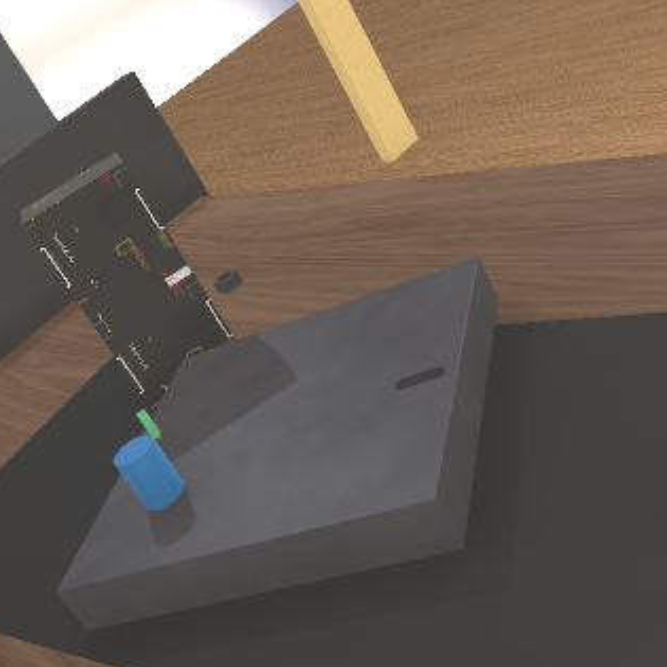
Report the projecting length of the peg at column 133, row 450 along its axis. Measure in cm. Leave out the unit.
3
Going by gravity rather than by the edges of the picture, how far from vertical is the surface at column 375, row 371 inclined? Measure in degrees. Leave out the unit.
90
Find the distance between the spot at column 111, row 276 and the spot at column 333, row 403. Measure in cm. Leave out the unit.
21
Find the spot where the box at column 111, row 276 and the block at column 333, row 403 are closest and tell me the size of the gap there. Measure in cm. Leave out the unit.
1
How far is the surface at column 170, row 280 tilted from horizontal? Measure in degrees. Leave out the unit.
90
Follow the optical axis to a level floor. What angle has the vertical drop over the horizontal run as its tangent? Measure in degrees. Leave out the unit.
25
